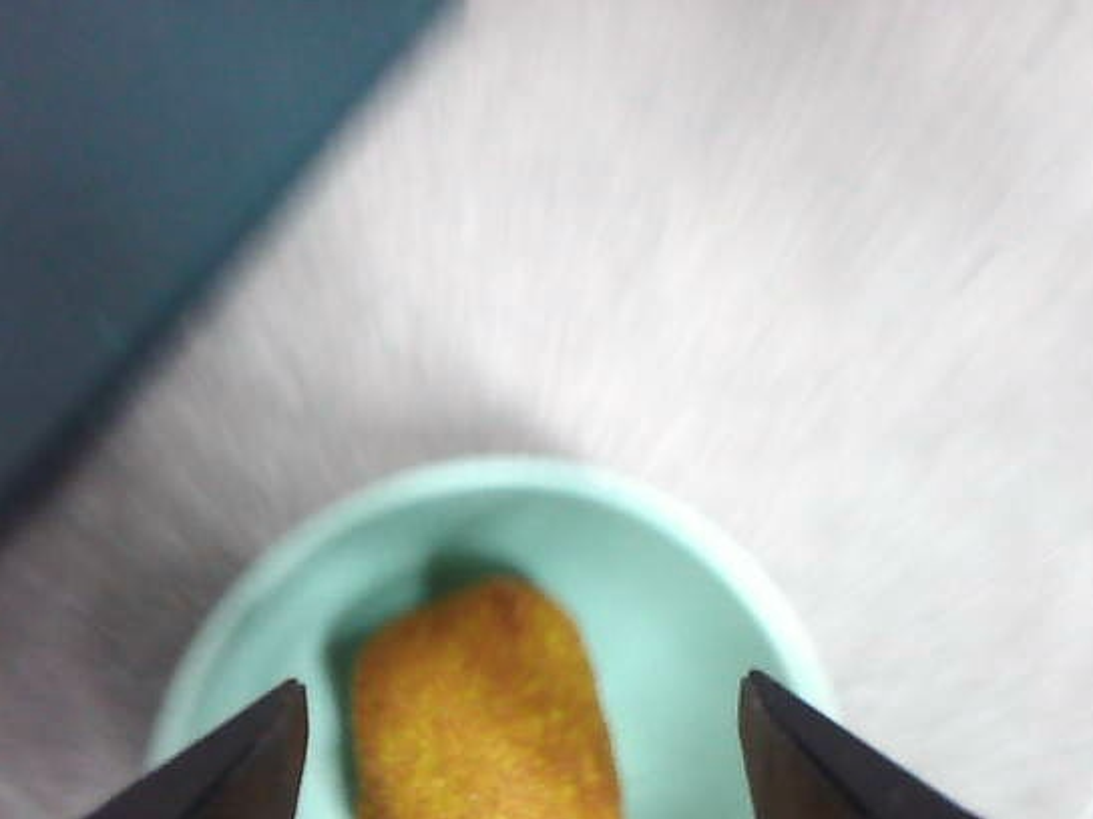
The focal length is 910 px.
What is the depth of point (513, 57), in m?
0.234
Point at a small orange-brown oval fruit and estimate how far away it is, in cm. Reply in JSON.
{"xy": [487, 763], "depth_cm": 16.6}
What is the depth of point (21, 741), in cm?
19.8
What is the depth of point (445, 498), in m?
0.169
